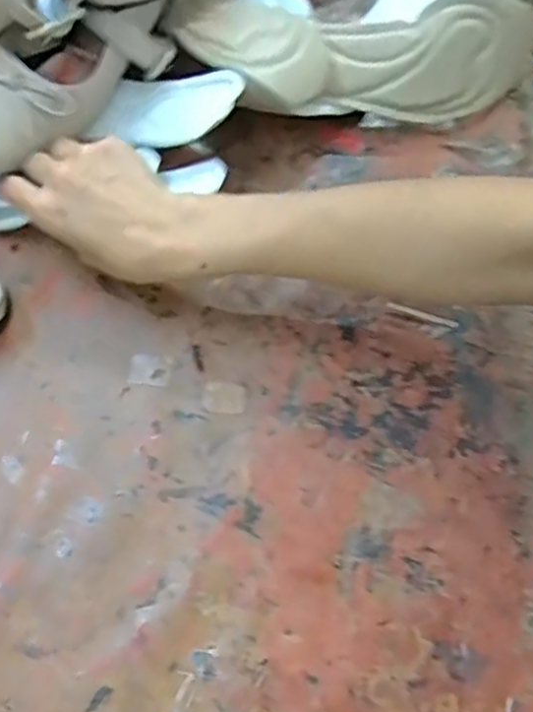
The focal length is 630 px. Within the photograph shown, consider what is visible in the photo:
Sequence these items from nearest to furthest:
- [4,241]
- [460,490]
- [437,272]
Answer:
[437,272]
[460,490]
[4,241]

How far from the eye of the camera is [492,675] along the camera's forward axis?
0.363 metres

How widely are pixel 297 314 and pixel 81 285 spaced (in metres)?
0.154

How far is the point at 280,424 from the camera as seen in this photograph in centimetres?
41.6

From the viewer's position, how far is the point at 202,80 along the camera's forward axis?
469mm

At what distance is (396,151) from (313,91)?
0.255 feet

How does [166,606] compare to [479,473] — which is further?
[479,473]

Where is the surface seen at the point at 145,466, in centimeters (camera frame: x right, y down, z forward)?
(-8.0, 7.3, 40.2)

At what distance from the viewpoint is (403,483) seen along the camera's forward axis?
1.339ft

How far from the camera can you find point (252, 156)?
0.491 m

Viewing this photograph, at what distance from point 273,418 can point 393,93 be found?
0.249m

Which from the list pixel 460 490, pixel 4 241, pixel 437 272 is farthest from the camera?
pixel 4 241

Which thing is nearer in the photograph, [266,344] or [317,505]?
[317,505]

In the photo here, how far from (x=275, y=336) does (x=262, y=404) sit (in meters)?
0.051

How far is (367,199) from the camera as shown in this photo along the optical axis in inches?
14.41

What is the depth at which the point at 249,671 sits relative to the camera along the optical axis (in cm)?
35.6

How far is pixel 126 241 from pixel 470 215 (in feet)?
0.652

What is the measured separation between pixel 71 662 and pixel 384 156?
0.414m

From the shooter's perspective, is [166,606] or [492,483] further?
[492,483]

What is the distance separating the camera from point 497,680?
36.2cm

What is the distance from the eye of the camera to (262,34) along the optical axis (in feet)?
1.546

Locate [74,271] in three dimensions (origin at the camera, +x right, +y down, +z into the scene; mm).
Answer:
(-138, -58, 454)

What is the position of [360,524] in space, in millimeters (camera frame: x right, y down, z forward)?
(60, 109, 396)
